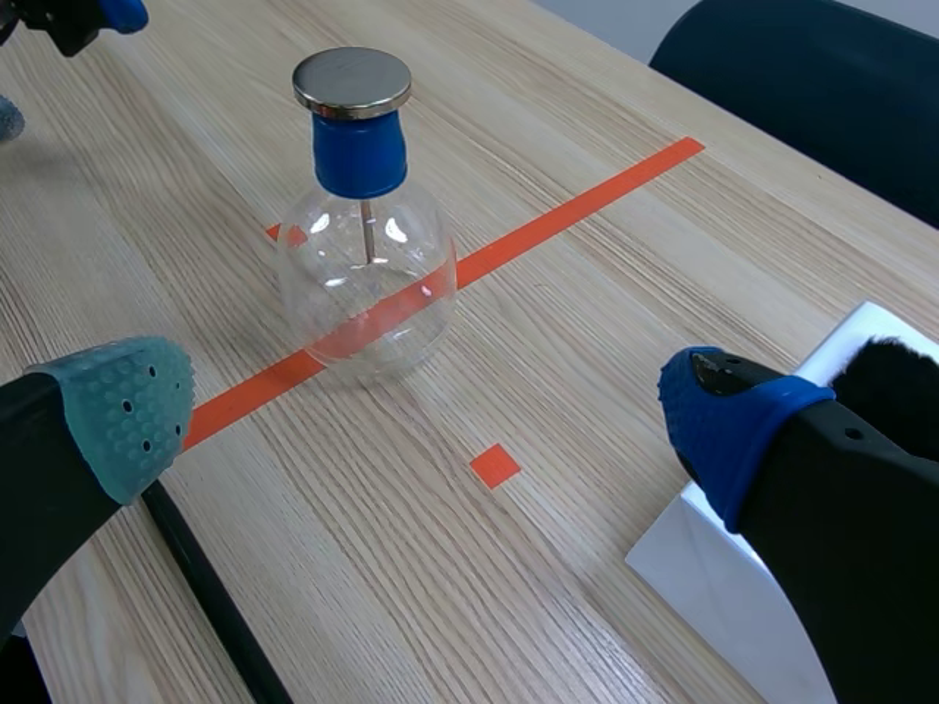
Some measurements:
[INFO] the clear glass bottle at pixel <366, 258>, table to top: 15 cm
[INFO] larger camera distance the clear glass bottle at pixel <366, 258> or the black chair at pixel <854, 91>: the black chair
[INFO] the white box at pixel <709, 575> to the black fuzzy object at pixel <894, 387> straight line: 11 cm
